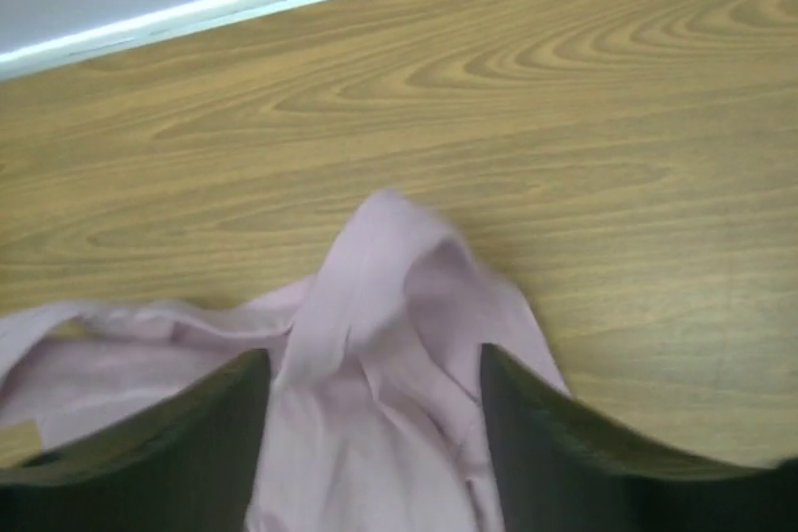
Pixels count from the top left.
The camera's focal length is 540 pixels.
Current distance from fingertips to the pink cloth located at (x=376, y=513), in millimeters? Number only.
199
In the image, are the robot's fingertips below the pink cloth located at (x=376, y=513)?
no
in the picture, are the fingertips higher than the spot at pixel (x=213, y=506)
yes
